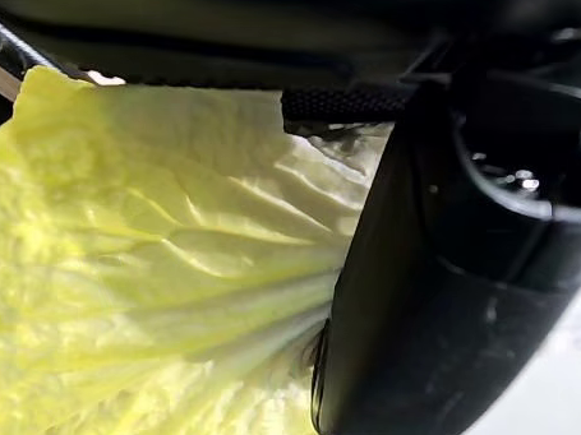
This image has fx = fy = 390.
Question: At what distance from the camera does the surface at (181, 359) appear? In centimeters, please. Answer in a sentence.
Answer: The z-distance from the camera to the surface at (181, 359) is 9.9 centimetres.

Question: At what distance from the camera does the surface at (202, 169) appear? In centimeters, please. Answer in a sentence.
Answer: The z-distance from the camera to the surface at (202, 169) is 9.2 centimetres.

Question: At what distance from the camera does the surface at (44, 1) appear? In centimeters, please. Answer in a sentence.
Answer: The z-distance from the camera to the surface at (44, 1) is 4.8 centimetres.

